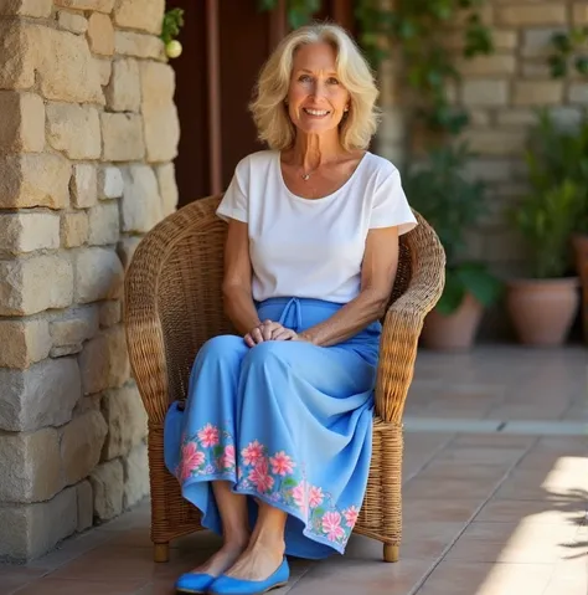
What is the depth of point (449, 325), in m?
11.01
